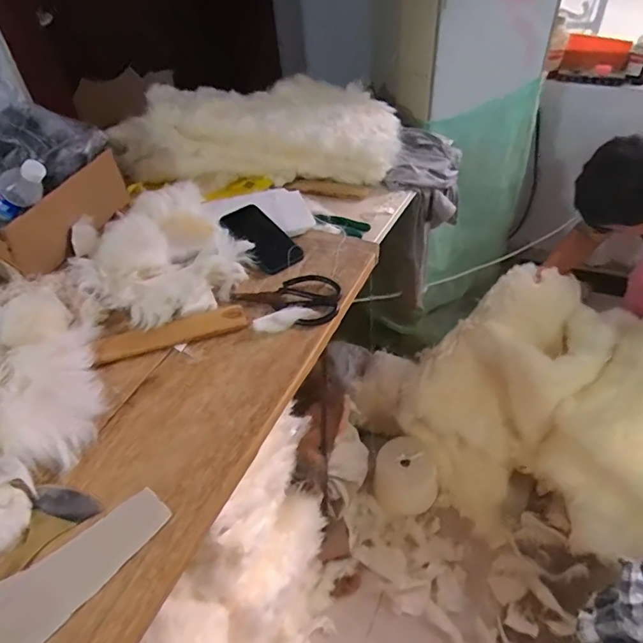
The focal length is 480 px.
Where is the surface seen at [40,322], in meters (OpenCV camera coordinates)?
(-0.400, 0.001, 0.682)

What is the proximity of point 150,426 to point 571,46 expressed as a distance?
5.849 feet

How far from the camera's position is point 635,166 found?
103.6cm

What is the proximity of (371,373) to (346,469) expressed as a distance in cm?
45.6

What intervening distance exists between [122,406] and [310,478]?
1.912ft

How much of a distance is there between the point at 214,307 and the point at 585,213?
0.90m

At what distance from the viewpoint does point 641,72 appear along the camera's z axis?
1.57 metres

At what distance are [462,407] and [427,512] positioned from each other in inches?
12.80

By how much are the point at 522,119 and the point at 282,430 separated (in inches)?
48.36

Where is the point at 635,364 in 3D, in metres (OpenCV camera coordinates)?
(0.812, 0.112, 1.241)

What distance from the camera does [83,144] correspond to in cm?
91.9

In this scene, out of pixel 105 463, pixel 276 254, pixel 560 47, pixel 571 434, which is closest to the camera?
pixel 105 463

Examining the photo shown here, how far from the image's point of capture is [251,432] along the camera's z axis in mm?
594

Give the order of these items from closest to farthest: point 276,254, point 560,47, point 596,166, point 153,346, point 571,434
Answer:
point 153,346 < point 276,254 < point 596,166 < point 571,434 < point 560,47

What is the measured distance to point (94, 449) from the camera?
582 millimetres

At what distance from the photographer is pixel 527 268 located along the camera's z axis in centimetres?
139.5

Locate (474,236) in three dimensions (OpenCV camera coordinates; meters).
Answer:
(0.564, -0.312, 1.769)

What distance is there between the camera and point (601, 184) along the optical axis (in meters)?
1.08

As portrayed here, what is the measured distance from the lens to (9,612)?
45.5cm

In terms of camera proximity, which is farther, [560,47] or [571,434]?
[560,47]

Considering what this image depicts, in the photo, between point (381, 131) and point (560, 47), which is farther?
point (560, 47)

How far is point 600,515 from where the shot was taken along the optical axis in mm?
1227

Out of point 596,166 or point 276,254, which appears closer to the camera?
point 276,254
